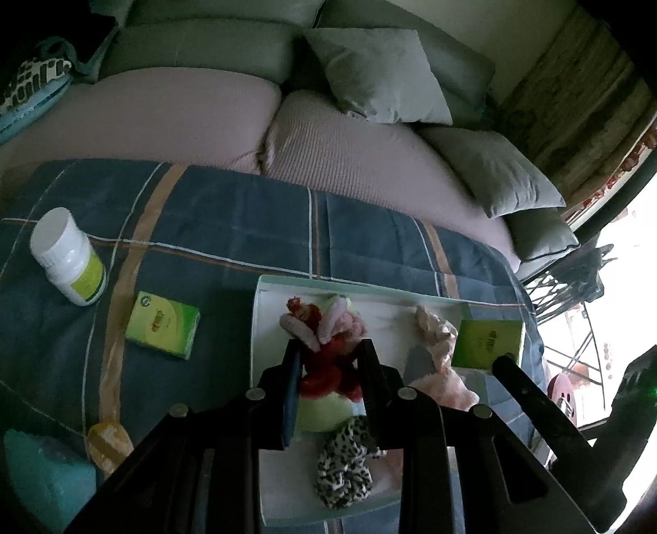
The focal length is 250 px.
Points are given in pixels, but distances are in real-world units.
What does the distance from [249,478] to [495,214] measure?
669 mm

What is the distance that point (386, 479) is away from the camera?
194 millimetres

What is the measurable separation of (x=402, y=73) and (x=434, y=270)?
58.4 centimetres

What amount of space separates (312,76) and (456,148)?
49.9 cm

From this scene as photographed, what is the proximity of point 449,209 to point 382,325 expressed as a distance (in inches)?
14.47

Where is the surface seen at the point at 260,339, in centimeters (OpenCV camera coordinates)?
(-6.1, 5.2, 22.3)

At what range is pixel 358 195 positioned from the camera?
404 mm

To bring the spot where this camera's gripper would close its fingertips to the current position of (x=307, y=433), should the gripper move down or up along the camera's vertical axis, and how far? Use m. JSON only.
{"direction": "down", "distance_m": 0.096}

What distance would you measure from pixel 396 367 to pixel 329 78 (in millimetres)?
726

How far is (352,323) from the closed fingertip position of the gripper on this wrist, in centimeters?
2.4

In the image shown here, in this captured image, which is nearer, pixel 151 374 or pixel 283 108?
pixel 151 374

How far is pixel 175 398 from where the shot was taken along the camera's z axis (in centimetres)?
17.1

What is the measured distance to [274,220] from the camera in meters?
0.30

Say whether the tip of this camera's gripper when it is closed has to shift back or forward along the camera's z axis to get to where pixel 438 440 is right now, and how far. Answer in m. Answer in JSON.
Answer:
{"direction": "back", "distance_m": 0.075}

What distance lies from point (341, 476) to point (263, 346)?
137 mm

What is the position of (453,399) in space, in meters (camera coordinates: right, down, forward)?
(0.123, 0.114, 0.205)

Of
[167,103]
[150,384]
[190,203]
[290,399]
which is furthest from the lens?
[167,103]

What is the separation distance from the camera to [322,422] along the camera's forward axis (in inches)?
7.18

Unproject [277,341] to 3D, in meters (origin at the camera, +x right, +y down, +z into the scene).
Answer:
(-0.047, 0.055, 0.228)

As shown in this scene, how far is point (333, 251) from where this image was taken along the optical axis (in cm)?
30.6

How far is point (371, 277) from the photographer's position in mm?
309

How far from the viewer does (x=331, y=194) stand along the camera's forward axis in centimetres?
36.5

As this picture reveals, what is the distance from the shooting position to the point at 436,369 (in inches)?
10.74

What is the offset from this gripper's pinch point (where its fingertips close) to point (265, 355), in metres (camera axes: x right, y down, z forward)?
(-0.056, 0.032, 0.086)

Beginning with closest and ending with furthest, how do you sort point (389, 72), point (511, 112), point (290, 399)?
1. point (290, 399)
2. point (389, 72)
3. point (511, 112)

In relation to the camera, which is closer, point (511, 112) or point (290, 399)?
point (290, 399)
